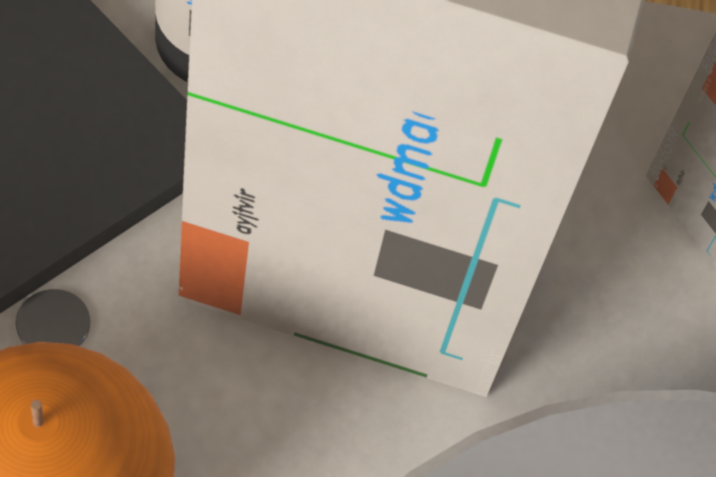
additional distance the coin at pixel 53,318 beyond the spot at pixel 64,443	8.2 cm
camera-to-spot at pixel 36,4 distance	52.8 cm
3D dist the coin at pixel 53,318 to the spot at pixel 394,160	13.3 cm
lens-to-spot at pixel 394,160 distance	39.8 cm
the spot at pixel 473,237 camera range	41.6 cm
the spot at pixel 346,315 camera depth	46.8 cm
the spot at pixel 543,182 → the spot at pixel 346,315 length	9.9 cm
